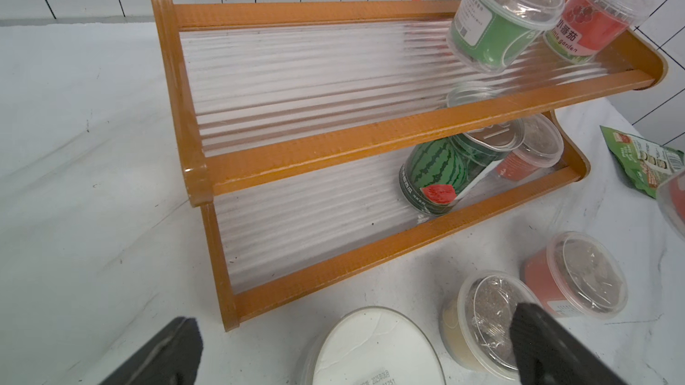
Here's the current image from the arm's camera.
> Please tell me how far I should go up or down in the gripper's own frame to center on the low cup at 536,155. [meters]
0.073 m down
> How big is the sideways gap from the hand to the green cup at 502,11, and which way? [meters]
0.118 m to the right
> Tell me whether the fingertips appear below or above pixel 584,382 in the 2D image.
above
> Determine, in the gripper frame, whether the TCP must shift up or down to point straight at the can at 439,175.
down
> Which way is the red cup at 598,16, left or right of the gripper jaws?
right
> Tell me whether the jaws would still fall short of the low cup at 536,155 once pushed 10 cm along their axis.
yes
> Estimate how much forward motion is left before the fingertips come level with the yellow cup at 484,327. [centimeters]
roughly 10.3 cm
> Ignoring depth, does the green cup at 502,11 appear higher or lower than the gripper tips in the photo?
higher
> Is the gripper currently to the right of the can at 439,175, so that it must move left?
no
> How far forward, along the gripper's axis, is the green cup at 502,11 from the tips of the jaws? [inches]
roughly 7.0 in
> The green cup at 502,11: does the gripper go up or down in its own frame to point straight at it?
up
